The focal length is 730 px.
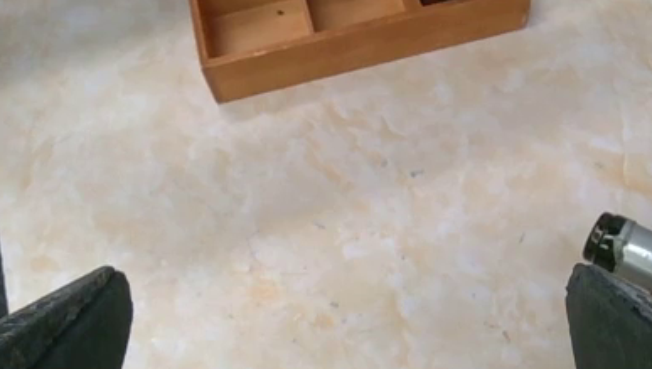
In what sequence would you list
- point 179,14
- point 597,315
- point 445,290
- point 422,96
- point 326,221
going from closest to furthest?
point 597,315 < point 445,290 < point 326,221 < point 422,96 < point 179,14

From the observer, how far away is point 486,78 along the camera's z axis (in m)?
0.57

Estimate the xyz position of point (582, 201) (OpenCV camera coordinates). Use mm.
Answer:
(185, 12, 515)

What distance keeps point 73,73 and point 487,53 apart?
0.35 meters

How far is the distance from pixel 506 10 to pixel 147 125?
30.0cm

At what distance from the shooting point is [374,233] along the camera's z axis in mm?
524

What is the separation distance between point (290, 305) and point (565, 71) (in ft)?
0.93

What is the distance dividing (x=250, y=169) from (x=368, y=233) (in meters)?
0.11

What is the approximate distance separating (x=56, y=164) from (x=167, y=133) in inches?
3.56

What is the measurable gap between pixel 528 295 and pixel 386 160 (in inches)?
5.69

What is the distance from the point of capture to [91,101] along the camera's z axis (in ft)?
2.01

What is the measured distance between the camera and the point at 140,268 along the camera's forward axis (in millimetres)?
535

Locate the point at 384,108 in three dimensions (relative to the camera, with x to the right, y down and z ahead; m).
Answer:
(0.047, -0.060, 0.572)

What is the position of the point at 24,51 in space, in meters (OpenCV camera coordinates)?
(-0.261, -0.116, 0.648)

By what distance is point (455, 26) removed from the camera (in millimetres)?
573

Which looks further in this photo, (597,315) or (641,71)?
(641,71)

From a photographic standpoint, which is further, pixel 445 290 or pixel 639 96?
pixel 639 96

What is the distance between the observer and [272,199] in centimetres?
54.7

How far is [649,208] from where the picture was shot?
50.5cm

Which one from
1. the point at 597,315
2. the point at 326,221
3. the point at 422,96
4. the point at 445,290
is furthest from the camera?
the point at 422,96

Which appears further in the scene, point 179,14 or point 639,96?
point 179,14

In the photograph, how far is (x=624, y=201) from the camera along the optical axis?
51.1cm

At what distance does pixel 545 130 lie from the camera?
0.55m
